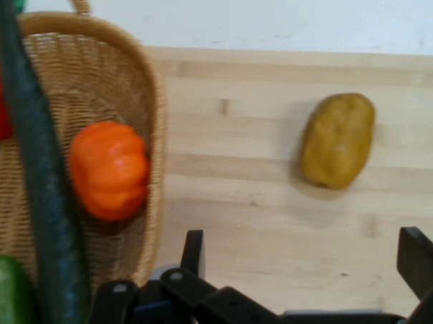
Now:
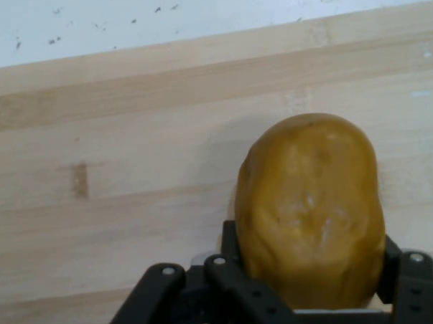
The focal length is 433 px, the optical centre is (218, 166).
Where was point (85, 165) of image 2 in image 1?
[227, 100]
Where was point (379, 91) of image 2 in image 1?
[389, 92]
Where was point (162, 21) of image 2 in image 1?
[278, 42]
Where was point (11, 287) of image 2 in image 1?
[184, 146]
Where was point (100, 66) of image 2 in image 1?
[243, 56]
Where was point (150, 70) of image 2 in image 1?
[269, 62]
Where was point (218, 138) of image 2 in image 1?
[299, 100]
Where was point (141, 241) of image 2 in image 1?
[251, 139]
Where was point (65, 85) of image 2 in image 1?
[223, 62]
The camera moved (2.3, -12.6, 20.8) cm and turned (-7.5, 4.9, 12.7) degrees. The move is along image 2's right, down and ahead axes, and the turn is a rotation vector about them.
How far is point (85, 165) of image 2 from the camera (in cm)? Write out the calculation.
Same point in image 1: (227, 100)
Lens distortion: small
Corrected for the turn = (227, 100) rotated by (7.5, -4.9, -12.7) degrees = (168, 44)
Shift in y = 44 - 165 = -121 px
Pixels from centre = 44 - 166 = -122 px
Depth = (focal length * move down - pixels from centre * move ahead) / shift = (433 * (-12.6) - (-122) * 20.8) / (-121) = (-5455.8 - (-2537.6)) / (-121) = -2918.2 / (-121) = 24.1 cm
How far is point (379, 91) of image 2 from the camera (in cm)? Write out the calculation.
Same point in image 1: (389, 92)
Lens distortion: small
Corrected for the turn = (389, 92) rotated by (7.5, -4.9, -12.7) degrees = (326, 3)
Shift in y = 3 - 91 = -88 px
Pixels from centre = 3 - 166 = -163 px
Depth = (focal length * move down - pixels from centre * move ahead) / shift = (433 * (-12.6) - (-163) * 20.8) / (-88) = (-5455.8 - (-3390.4)) / (-88) = -2065.4 / (-88) = 23.5 cm
